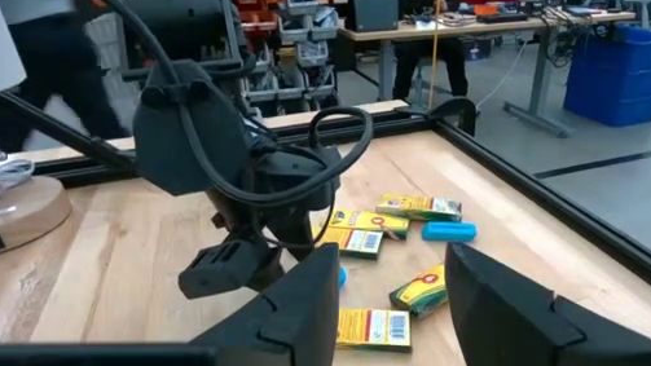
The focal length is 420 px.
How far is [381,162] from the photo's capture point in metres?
0.629

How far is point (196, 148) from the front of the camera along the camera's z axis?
24.8cm

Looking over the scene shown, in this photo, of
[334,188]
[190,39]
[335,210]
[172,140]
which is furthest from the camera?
[335,210]

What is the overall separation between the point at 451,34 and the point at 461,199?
6.494 ft

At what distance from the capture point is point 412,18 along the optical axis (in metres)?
2.346

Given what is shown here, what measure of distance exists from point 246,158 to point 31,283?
31.8cm

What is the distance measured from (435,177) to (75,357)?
56.4 centimetres

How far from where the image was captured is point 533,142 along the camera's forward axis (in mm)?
2703

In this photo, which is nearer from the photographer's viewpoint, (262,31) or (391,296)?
(391,296)

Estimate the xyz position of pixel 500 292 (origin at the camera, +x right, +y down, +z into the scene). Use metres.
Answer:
(0.032, 0.020, 0.073)

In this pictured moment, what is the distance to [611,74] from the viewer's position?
8.961 ft

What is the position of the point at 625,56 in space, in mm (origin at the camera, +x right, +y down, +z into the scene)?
(1966, -831, 2604)

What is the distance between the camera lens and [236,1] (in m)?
2.081

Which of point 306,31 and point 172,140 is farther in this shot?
point 306,31

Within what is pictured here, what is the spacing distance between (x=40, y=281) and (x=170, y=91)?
0.315m

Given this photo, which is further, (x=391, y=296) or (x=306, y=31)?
(x=306, y=31)

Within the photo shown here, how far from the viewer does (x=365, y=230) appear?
17.94 inches

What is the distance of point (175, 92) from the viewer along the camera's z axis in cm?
24.2

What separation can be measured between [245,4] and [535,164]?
1851mm

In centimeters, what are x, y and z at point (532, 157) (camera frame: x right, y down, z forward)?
(128.6, -16.0, 251.3)

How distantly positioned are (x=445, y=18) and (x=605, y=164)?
1.279 metres

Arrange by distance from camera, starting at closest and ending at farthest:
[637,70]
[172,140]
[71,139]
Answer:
[172,140], [71,139], [637,70]

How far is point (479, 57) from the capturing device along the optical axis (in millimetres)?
4396
